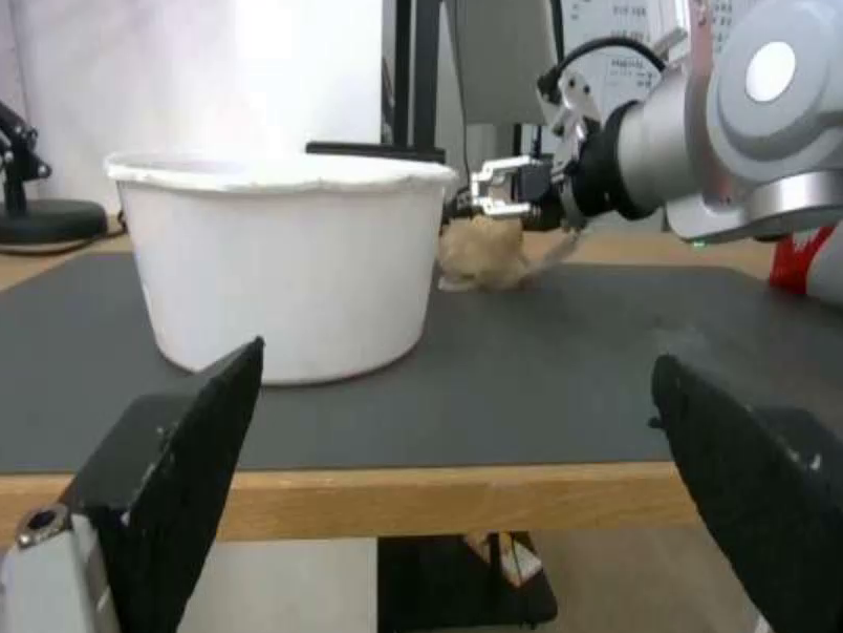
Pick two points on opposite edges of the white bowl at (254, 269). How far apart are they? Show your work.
Physical size ~ 18.1 cm
Edges: (138, 269), (432, 269)
Apparent size = 432 - 138 = 294 px
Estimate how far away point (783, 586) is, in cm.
8.7
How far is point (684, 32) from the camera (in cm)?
33.1
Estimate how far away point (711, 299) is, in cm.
52.1
